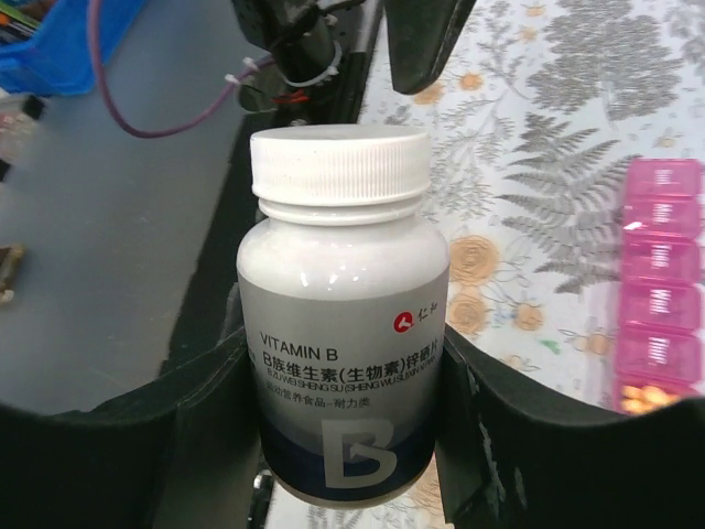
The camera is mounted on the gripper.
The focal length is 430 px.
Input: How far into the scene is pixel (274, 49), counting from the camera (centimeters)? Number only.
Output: 39.1
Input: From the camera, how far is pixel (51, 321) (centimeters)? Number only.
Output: 43.9
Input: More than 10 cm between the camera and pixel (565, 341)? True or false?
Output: True.
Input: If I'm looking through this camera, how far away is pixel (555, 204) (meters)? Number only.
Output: 0.309
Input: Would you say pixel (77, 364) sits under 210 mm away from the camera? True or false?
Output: False.
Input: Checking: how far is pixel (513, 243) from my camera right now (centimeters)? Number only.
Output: 30.8
